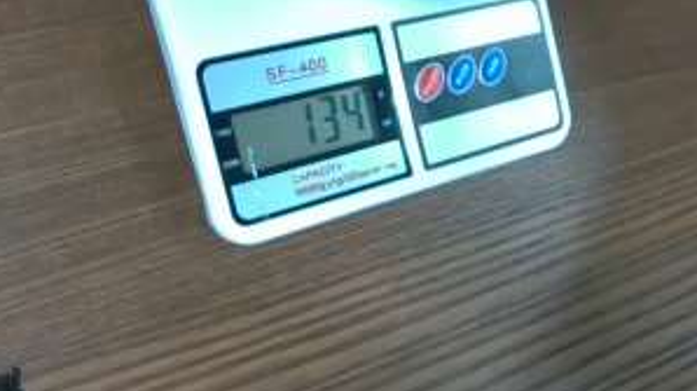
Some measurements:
the grey display physical width: 20 millimetres
the grey display overall length: 49 millimetres
depth of the scale: 270 millimetres
